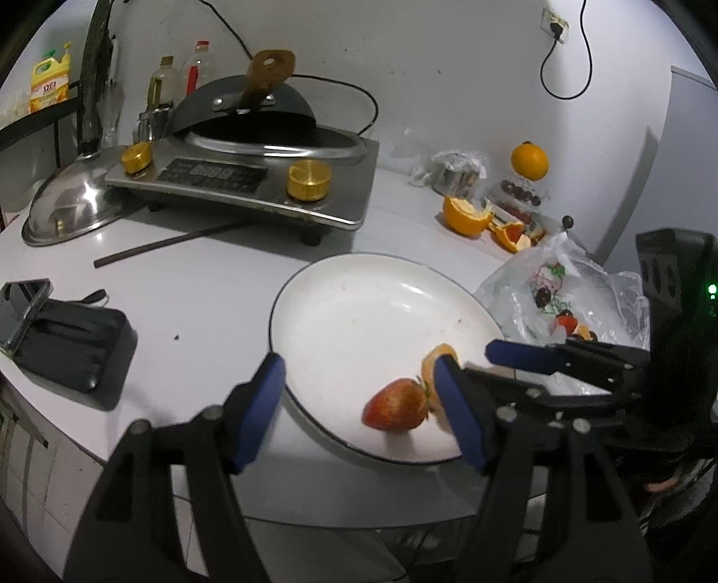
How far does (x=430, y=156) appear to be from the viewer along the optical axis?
2.069 ft

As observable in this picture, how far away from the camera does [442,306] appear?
24.8 centimetres

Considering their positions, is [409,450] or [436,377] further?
[409,450]

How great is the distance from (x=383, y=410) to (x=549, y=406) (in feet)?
0.29

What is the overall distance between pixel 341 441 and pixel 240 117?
0.41m

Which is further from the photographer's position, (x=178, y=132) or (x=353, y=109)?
(x=353, y=109)

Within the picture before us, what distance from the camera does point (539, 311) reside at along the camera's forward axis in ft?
1.06

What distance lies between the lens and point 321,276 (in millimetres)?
225

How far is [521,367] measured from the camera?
16.1 centimetres

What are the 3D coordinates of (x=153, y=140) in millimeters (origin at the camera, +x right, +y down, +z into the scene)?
(-441, -324, 404)

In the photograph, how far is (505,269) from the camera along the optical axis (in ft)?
0.91

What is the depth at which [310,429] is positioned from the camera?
0.492ft

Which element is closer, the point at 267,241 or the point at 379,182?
the point at 267,241

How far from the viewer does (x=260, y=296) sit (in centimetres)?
22.6

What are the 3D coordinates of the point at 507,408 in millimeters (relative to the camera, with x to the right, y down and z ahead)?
(49, 39, 75)

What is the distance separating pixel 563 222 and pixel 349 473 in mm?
595

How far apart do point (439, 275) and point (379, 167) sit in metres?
0.50

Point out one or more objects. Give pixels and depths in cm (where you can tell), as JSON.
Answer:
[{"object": "black pouch", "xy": [67, 345]}, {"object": "segment", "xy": [437, 355]}, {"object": "steel lid", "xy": [67, 201]}, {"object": "pan", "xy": [258, 133], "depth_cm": 31.0}, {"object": "strawberry", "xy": [395, 404], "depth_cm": 14.2}]
